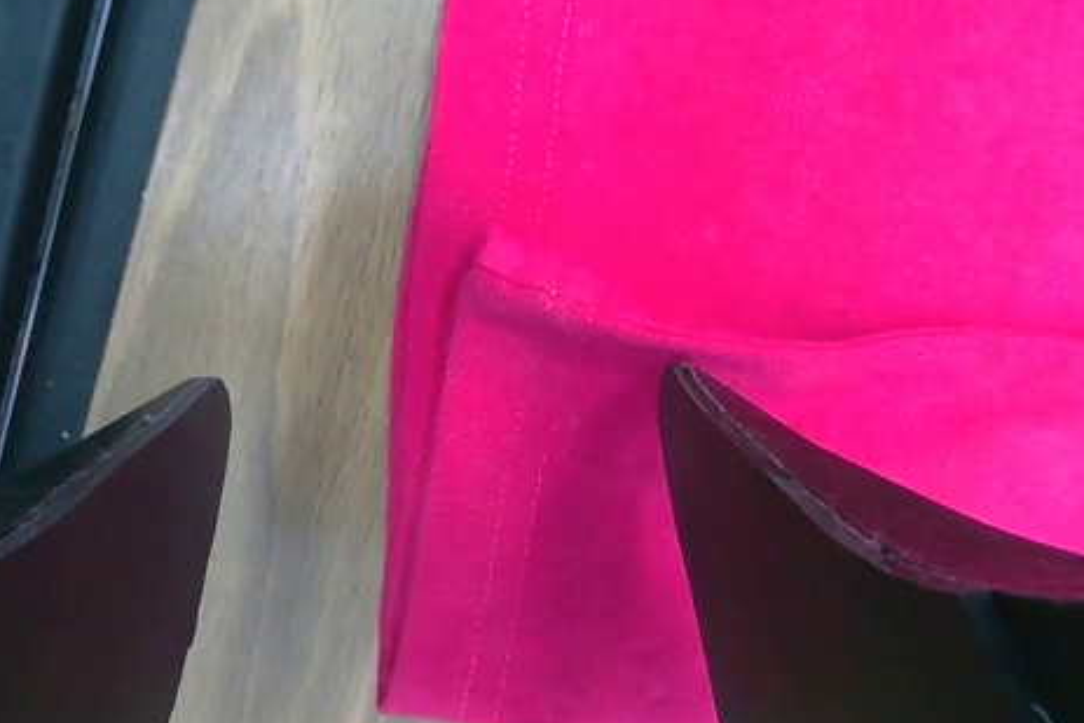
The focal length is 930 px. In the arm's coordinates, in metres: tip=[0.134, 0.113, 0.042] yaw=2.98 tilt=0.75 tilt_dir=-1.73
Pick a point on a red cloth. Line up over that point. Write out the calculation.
Red cloth: at (829, 87)
Where the gripper would land: (445, 362)
Error right in the picture ~ 0.068 m
Error up in the picture ~ 0.049 m
Picture right, in the arm's axes = (cos(yaw), sin(yaw)) = (cos(2.98), sin(2.98)) = (-0.987, 0.161)
Picture up, in the arm's axes = (-sin(yaw), cos(yaw)) = (-0.161, -0.987)
Move = error right * picture right + error up * picture up = 0.068 * (-0.987, 0.161) + 0.049 * (-0.161, -0.987) = (-0.075, -0.037) m
Goal = tip + move = (0.134, 0.113) + (-0.075, -0.037) = (0.059, 0.076) m
Distance to move = sqrt((-0.075)**2 + (-0.037)**2) = 0.084 m
Lined up before the move (within 0.02 m)? 0.084 >= 0.02, so no
